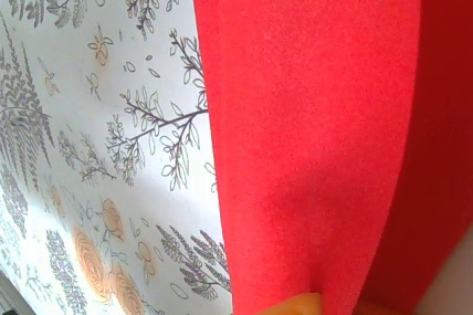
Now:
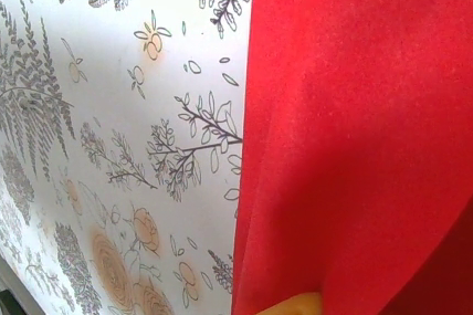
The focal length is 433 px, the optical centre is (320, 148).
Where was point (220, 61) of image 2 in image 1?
[146, 59]
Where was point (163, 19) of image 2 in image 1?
[106, 30]
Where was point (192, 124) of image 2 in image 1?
[134, 115]
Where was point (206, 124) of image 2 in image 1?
[143, 113]
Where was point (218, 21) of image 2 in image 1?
[141, 26]
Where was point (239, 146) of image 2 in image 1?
[168, 128]
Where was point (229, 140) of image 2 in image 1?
[159, 124]
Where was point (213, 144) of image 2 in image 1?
[149, 129]
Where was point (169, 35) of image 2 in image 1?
[111, 43]
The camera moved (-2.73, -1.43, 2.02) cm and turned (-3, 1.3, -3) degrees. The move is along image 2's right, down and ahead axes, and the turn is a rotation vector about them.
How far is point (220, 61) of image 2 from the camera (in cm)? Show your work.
Match in image 1: (146, 59)
Lens distortion: small
Without the rotation = (146, 59) rotated by (3, -1.3, 3) degrees = (138, 25)
Disparity in x = 138 - 220 = -82 px
Pixels from centre = 138 - 320 = -182 px
Depth = (focal length · move right - pixels from centre · move ahead) / disparity = (433 · (-2.73) - (-182) · 2.02) / (-82) = (-1182.09 - (-367.64)) / (-82) = -814.45 / (-82) = 9.9 cm
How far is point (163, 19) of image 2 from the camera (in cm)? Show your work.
Match in image 1: (106, 30)
Lens distortion: small
Without the rotation = (106, 30) rotated by (3, -1.3, 3) degrees = (97, -8)
Disparity in x = 97 - 163 = -66 px
Pixels from centre = 97 - 320 = -223 px
Depth = (focal length · move right - pixels from centre · move ahead) / disparity = (433 · (-2.73) - (-223) · 2.02) / (-66) = (-1182.09 - (-450.46)) / (-66) = -731.63 / (-66) = 11.1 cm
